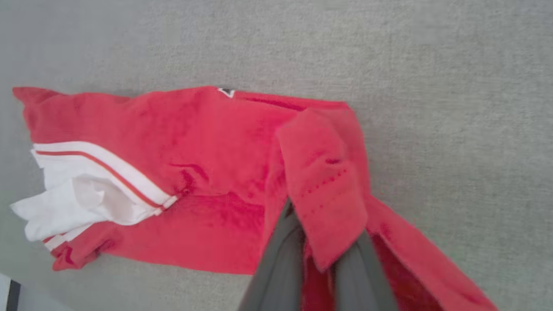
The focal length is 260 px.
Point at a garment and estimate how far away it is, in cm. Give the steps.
Location: (175, 166)
Edges: (248, 273), (268, 95)
Apparent size = √((268 - 248)² + (273 - 95)²) = 179 px
Actual size ≈ 13.1 cm
Distance from the camera = focal length × actual size / apparent size = 260 × 13.1 / 179 = 19.0 cm
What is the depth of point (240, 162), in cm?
17.7
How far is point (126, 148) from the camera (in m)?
0.198
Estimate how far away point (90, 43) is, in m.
0.286
